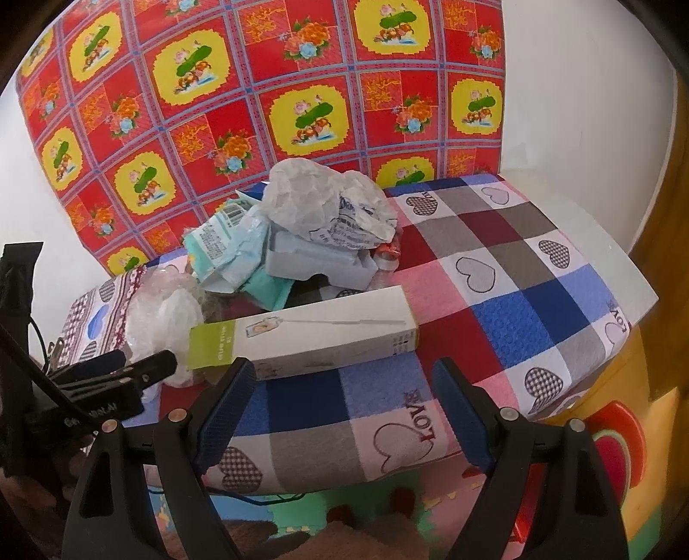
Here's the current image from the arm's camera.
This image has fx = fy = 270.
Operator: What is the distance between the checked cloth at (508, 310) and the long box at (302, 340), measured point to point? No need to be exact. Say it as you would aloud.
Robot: twenty-two centimetres
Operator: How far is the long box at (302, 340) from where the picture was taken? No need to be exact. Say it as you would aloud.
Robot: twenty-three centimetres
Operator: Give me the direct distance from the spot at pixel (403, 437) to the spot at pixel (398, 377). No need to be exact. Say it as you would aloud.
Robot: six centimetres
